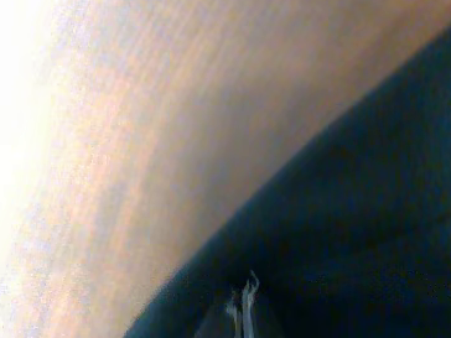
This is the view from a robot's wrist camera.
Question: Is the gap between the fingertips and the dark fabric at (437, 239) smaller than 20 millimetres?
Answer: No

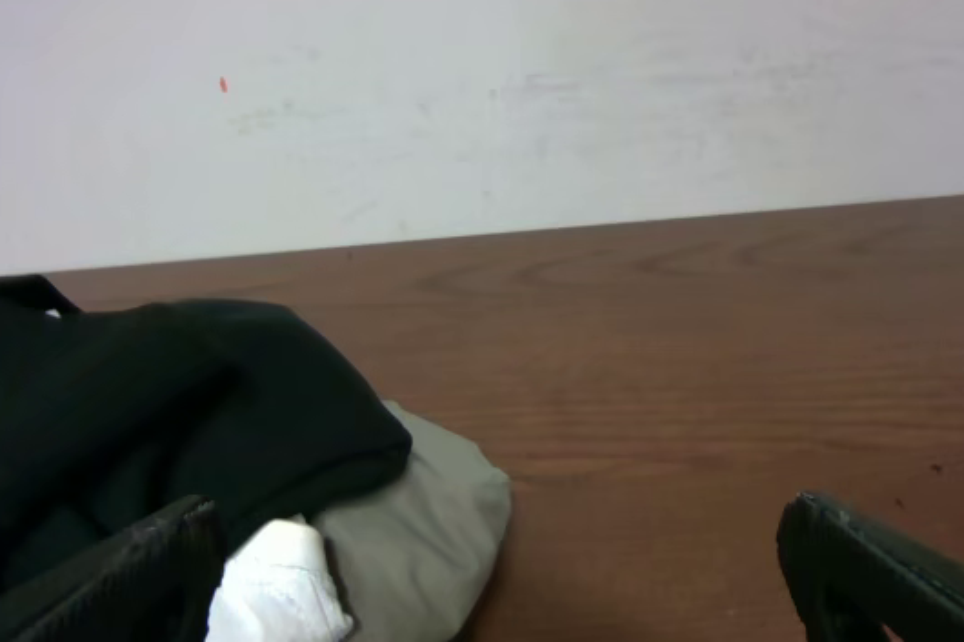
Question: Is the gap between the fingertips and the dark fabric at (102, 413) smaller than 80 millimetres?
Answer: No

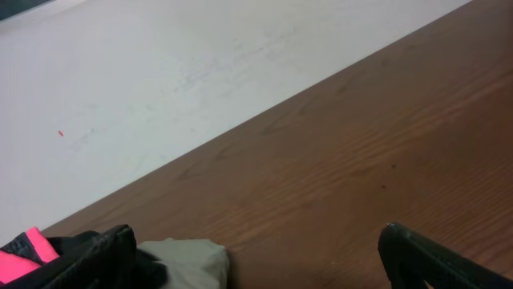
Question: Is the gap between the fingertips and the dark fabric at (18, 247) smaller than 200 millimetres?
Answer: No

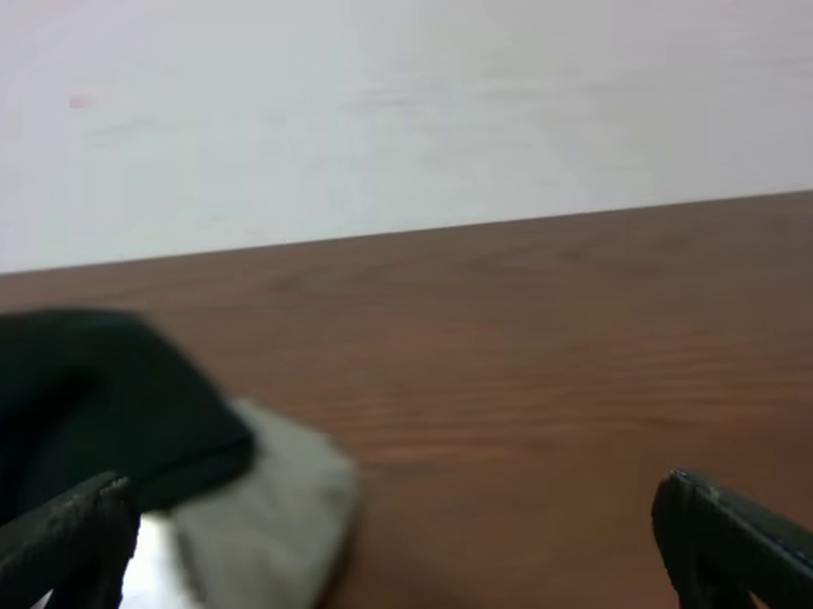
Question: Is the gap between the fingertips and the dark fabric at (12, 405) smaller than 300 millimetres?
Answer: Yes

